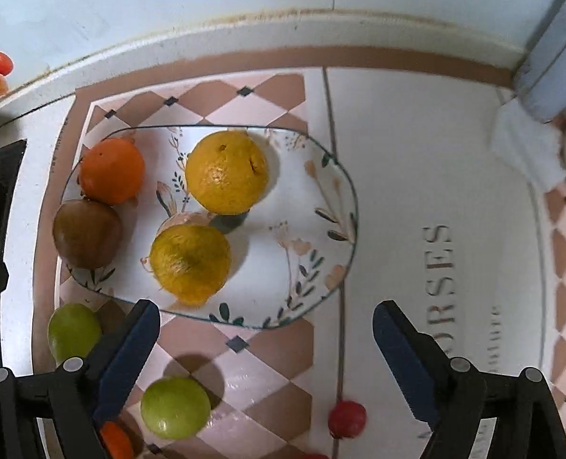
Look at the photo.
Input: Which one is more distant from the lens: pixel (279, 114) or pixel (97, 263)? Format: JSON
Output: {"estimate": "pixel (279, 114)"}
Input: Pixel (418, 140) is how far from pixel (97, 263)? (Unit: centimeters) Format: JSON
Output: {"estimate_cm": 31.0}
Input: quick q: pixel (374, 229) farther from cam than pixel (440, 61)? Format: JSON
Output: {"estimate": false}
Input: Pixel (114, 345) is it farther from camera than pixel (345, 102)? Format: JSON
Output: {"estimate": false}
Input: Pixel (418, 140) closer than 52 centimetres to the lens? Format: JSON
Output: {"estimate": true}
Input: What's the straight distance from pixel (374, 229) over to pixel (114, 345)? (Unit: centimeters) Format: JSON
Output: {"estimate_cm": 21.0}
